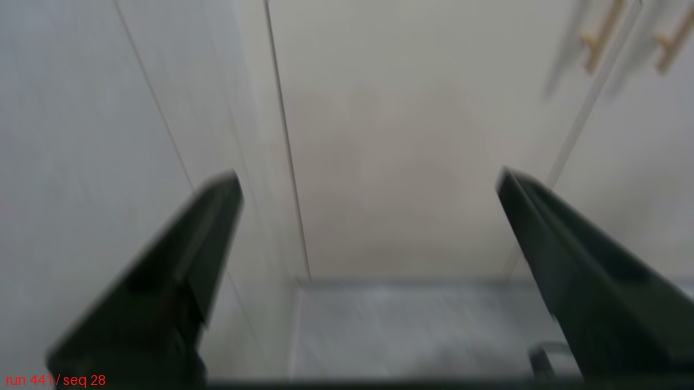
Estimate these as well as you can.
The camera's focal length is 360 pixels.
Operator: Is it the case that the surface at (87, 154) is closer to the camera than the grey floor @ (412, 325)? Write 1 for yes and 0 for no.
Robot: 1
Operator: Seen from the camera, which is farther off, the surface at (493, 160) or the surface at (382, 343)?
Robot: I'd go with the surface at (382, 343).
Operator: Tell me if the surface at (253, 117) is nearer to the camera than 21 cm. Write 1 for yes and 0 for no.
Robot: 0
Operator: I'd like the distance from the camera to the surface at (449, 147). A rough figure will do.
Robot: 49 cm.
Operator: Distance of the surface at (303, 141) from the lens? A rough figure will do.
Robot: The depth is 48 cm.
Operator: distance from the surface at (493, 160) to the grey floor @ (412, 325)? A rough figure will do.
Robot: Around 41 cm, point to point.
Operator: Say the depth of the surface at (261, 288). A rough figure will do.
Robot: Approximately 49 cm.
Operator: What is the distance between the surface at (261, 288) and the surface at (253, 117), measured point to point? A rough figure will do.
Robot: It comes to 23 cm.
